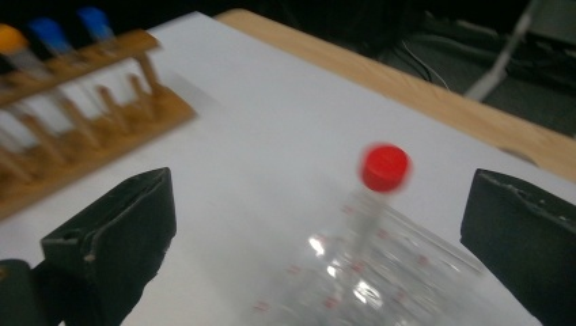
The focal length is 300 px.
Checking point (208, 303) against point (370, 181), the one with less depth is point (370, 181).
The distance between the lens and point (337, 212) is 0.258 meters.
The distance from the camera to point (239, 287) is 0.217 meters.
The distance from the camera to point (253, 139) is 0.322 meters.
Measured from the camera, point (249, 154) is 0.308 meters away.
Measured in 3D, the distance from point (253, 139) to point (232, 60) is 0.175 meters.
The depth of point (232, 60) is 0.436 meters.
